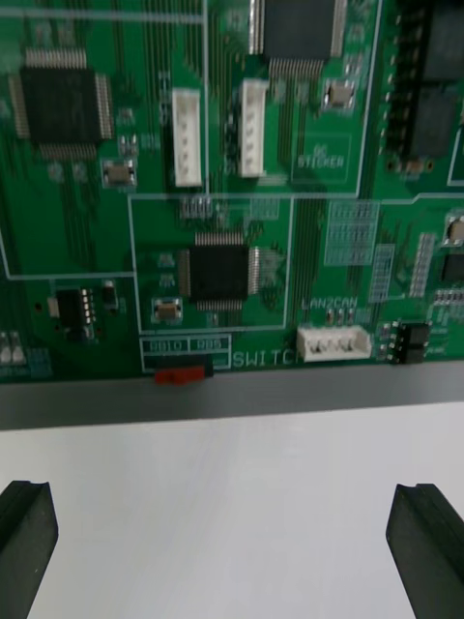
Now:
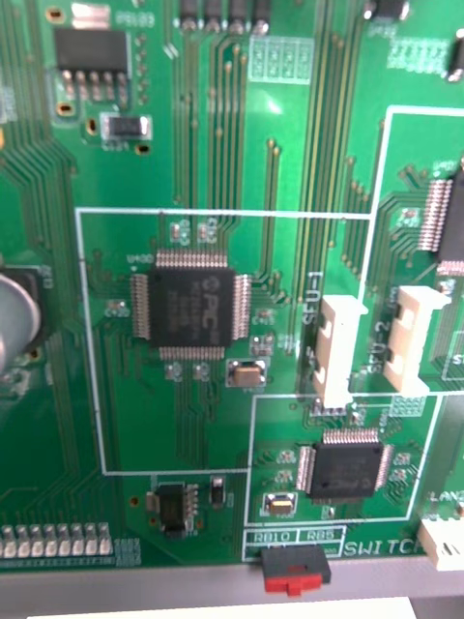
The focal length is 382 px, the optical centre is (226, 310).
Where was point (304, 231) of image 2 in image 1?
[149, 33]
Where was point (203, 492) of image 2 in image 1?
[97, 297]
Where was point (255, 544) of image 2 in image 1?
[152, 353]
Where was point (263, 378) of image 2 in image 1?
[133, 178]
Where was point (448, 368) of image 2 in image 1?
[293, 170]
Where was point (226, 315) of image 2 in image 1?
[91, 110]
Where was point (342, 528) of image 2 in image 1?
[228, 337]
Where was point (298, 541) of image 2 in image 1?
[189, 350]
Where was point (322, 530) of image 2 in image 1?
[210, 339]
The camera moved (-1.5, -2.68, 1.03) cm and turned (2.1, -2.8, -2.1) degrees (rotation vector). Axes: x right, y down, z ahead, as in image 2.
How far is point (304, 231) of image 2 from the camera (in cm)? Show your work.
In image 1: (149, 33)
Lens distortion: too large to triangulate
Depth by eye ~ 4.2 cm
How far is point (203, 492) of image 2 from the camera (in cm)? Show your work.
In image 1: (97, 297)
Lens distortion: small
Without the rotation = (97, 297) rotated by (-2.1, 2.8, 2.1) degrees = (118, 307)
Parallax in y = 307 - 492 = -185 px
Pixels from centre = 307 - 310 = -3 px
Depth = (focal length * move down - pixels from centre * move ahead) / parallax = (382 * (-2.68) - (-3) * 1.03) / (-185) = (-1023.76 - (-3.09)) / (-185) = -1020.67 / (-185) = 5.5 cm
